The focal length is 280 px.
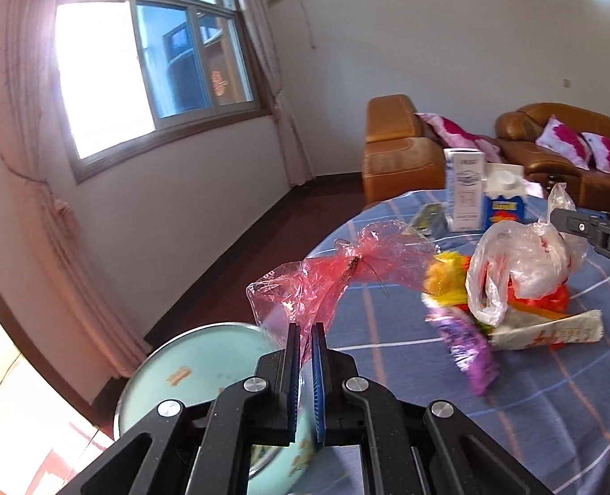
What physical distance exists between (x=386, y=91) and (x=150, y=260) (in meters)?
2.360

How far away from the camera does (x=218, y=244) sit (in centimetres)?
168.2

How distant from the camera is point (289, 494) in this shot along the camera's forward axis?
0.567 ft

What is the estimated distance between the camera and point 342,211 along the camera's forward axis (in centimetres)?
220.5

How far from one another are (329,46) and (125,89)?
192.7cm

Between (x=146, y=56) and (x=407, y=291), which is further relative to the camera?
(x=146, y=56)

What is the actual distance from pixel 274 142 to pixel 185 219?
1.294 metres

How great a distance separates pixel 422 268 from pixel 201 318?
4.573 feet

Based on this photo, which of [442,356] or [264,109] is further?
[264,109]

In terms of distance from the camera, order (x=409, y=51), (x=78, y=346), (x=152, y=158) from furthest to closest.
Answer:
(x=409, y=51) → (x=152, y=158) → (x=78, y=346)

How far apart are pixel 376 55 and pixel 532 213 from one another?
2.395 meters

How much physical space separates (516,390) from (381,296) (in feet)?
0.607

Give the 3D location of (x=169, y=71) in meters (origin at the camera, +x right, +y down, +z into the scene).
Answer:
(-0.833, -1.111, 1.303)

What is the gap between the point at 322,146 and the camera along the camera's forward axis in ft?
8.625

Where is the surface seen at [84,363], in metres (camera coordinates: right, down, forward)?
(-0.876, 0.441, 0.757)

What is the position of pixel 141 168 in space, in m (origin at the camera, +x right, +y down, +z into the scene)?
(-0.780, -0.392, 1.122)

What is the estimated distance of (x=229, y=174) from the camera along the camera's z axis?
179.1 cm

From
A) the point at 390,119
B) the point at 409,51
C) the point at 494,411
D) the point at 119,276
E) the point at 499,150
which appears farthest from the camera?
the point at 409,51

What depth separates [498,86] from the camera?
5.788 feet

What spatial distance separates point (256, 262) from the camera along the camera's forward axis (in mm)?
1763

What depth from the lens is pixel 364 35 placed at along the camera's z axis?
6.441 feet

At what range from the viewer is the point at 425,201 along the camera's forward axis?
50.1 cm
